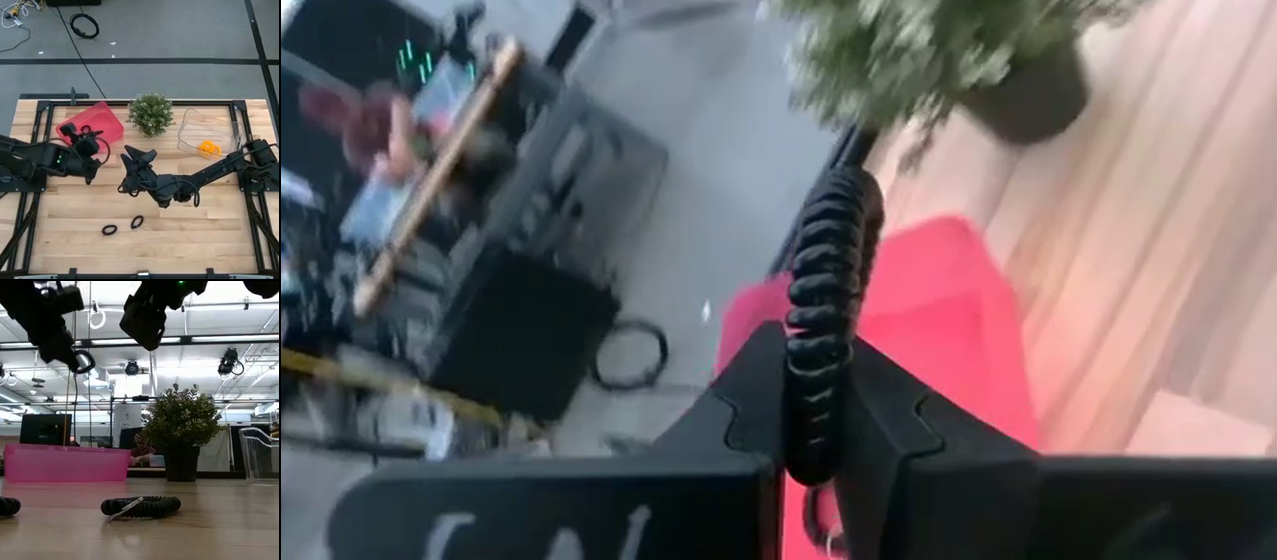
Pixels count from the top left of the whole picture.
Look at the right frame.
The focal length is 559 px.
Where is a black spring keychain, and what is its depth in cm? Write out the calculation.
Pixel: (822, 322)
Edge pixels: (795, 476), (850, 167)
Size in the image = sqrt((850 - 795)^2 + (476 - 167)^2) = 314 px
Actual size ≈ 5.1 cm
Depth = focal length * actual size / size in the image = 559 * 5.1 / 314 = 9.1 cm
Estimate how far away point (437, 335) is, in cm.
222.4
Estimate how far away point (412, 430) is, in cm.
302.5
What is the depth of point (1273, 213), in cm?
26.2
